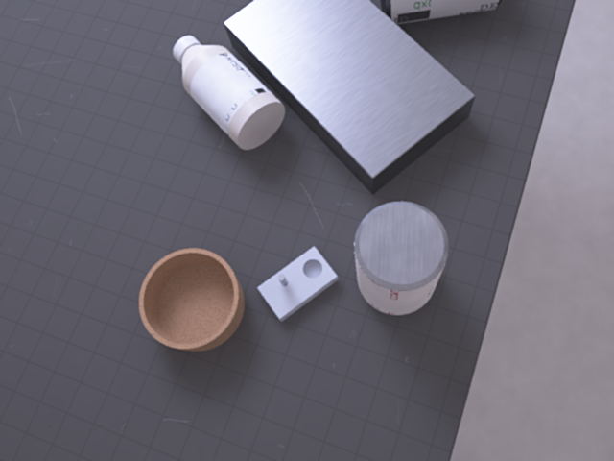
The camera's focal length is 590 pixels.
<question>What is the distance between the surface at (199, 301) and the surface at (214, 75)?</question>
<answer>9 in</answer>
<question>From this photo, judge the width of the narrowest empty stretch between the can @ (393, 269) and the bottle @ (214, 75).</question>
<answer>6 in</answer>
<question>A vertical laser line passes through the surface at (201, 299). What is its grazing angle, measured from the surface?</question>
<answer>90°</answer>
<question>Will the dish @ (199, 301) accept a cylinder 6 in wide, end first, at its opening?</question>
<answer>nope</answer>
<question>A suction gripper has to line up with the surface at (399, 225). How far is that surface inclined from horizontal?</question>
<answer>0°</answer>
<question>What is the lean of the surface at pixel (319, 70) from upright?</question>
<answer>90°</answer>
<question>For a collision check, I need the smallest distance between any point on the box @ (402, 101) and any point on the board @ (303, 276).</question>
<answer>3 in</answer>
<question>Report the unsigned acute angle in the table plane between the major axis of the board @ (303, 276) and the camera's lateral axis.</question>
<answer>36°</answer>
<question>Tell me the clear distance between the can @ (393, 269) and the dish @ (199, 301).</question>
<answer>4 in</answer>
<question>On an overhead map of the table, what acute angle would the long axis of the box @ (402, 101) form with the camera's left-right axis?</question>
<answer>51°</answer>
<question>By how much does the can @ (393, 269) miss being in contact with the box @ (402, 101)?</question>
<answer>2 in</answer>
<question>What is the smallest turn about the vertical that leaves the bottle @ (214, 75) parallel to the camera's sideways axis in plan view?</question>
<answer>49°</answer>
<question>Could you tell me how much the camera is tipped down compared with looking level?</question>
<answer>70°</answer>
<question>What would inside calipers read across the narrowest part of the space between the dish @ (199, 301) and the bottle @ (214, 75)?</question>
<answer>5 in</answer>
